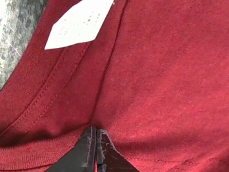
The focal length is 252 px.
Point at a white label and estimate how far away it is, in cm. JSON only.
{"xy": [85, 13], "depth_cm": 11.1}
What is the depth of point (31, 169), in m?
0.148
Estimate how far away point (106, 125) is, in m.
0.148
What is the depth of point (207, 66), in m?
0.137
